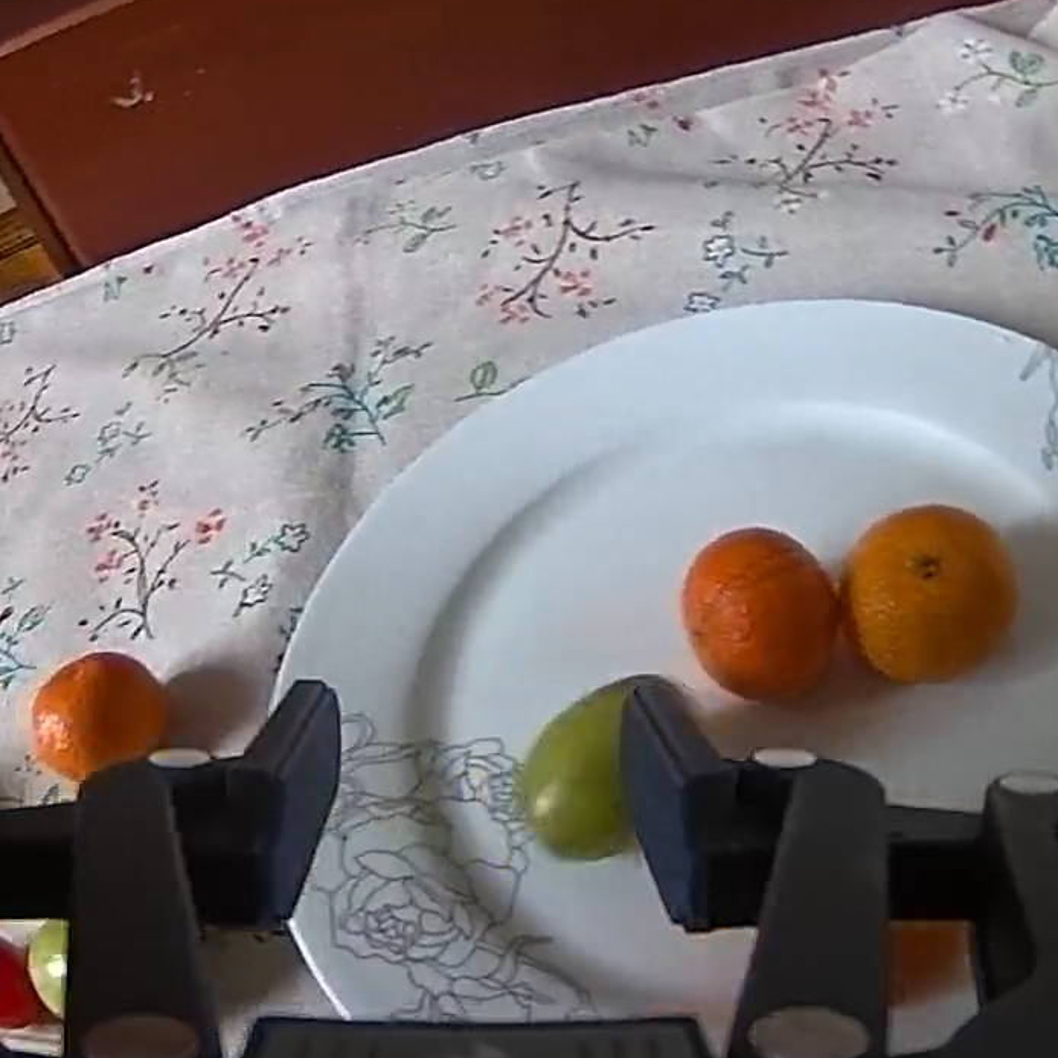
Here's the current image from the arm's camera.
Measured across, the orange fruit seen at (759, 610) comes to twenty-nine millimetres.
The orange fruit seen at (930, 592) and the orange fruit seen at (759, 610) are thirty-two millimetres apart.
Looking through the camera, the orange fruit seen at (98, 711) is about two hundred forty-six millimetres away.
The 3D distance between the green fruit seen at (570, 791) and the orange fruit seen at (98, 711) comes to one hundred sixteen millimetres.
